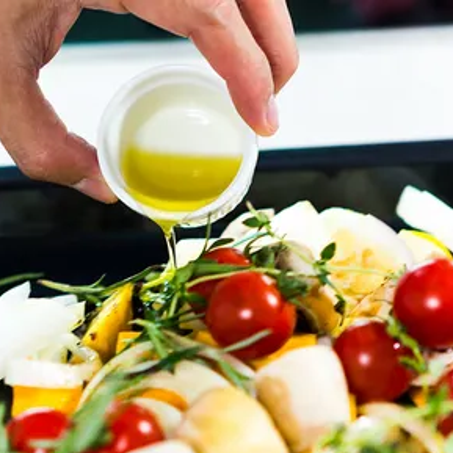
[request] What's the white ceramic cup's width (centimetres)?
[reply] 6.1
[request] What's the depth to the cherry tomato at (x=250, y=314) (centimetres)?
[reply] 57.9
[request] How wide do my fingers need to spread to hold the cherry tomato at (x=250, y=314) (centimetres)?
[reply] 3.0
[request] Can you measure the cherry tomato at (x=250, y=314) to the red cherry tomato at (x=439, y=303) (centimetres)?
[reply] 6.2
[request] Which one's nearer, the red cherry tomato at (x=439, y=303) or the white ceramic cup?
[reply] red cherry tomato
